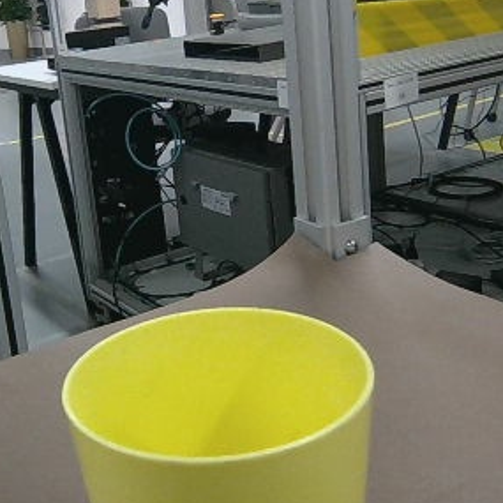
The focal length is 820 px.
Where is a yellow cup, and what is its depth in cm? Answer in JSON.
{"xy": [219, 420], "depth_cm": 24.2}
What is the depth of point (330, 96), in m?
0.468
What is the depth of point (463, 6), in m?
1.504
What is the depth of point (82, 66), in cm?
218.2
